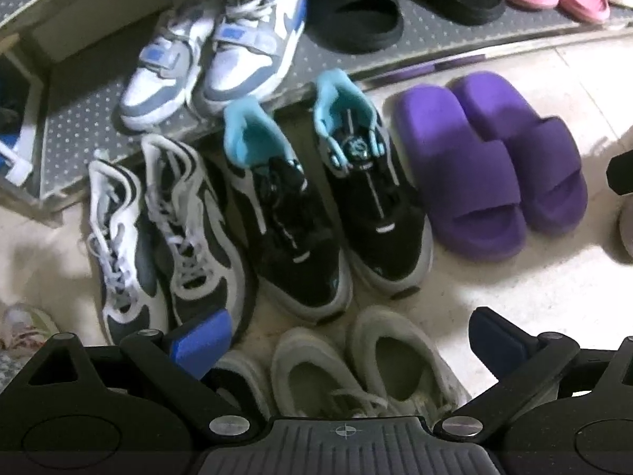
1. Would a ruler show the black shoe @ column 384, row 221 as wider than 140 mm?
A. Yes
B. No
B
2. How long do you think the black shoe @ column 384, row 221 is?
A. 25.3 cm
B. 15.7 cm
A
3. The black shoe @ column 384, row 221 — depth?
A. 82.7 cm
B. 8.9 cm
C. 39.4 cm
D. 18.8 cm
C
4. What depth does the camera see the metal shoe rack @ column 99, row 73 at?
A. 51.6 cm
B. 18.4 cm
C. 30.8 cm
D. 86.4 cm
A
